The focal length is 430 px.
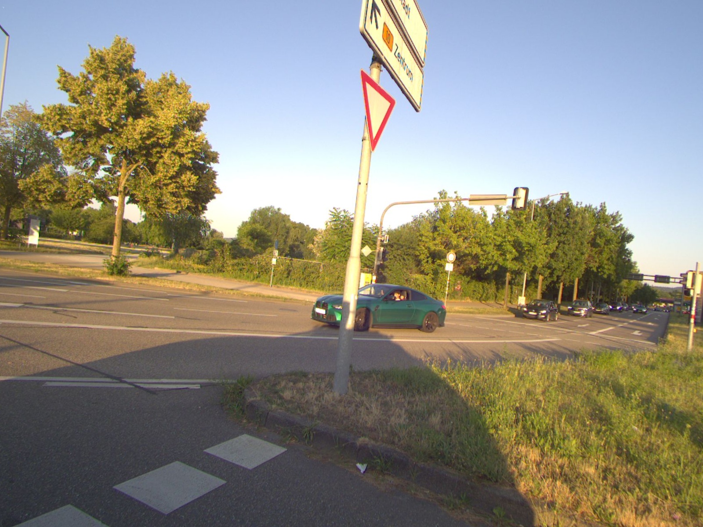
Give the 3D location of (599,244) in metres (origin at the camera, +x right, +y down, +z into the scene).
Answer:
(32.56, -2.36, 55.73)

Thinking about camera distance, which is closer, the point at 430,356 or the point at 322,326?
the point at 430,356

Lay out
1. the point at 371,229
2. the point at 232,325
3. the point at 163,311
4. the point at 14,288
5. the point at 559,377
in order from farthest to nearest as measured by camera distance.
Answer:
the point at 371,229, the point at 14,288, the point at 163,311, the point at 232,325, the point at 559,377

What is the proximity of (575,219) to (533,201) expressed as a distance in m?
4.06

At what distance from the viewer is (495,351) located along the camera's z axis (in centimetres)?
1122

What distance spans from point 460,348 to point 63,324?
863 cm

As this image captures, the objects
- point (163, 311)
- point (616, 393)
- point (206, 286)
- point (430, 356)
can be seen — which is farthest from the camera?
point (206, 286)

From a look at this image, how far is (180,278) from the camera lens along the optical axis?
24744mm

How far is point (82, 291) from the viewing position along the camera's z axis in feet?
46.2

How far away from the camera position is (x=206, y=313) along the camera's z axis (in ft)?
40.6

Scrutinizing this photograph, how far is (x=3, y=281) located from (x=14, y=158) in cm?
1689

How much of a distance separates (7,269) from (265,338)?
15.0 m

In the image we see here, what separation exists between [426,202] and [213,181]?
36.1ft

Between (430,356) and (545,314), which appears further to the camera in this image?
(545,314)

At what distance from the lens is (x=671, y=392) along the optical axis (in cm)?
666

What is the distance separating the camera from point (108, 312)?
10.4 m

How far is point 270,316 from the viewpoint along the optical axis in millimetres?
13678

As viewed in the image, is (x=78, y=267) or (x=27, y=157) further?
(x=27, y=157)

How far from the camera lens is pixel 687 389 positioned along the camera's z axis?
7287mm

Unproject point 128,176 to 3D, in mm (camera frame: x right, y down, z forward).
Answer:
(-10294, -3855, 20598)

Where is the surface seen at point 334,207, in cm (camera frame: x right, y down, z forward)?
(-129, -410, 3306)

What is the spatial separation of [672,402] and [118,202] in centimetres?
2186

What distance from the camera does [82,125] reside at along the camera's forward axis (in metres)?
19.2
